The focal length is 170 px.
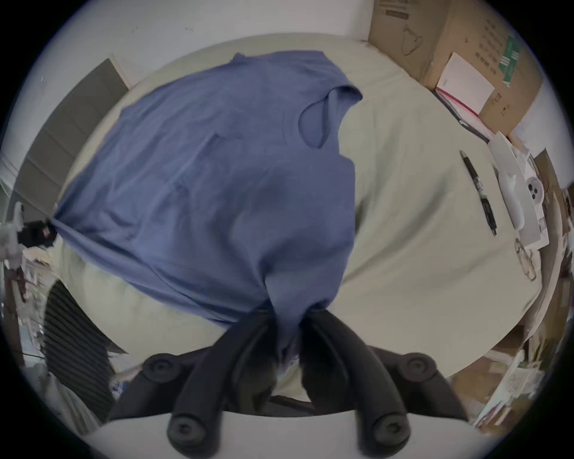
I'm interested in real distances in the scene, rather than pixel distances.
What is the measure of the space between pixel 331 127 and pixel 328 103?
4.4 cm

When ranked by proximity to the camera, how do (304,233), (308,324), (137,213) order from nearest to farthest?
(308,324) → (304,233) → (137,213)

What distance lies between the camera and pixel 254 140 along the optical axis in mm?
157

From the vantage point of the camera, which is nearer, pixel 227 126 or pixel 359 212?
pixel 359 212

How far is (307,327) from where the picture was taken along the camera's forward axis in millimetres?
78

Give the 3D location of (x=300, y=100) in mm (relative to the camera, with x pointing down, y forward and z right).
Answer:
(-158, 168, 17)

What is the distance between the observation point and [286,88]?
16.9 cm

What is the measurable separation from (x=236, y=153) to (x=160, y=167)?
101 millimetres

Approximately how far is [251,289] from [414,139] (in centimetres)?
26.0

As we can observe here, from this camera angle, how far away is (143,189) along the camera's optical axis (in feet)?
0.509

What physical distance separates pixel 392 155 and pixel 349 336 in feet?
0.586

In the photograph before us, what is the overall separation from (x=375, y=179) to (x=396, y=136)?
0.087 meters

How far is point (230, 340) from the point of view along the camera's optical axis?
0.062 metres

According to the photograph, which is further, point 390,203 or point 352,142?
point 352,142

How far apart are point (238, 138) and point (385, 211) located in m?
0.163

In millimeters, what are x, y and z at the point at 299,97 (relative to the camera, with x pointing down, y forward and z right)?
(-164, 168, 15)

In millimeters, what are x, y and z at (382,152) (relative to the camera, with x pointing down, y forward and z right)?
(-84, 152, 103)

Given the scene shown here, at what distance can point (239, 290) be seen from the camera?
13.3 centimetres

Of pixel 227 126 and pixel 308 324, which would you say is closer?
pixel 308 324

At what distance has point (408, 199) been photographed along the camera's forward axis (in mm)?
137

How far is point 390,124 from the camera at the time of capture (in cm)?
16.8

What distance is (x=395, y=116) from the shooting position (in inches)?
6.88

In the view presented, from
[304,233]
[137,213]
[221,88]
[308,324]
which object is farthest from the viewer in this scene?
[221,88]
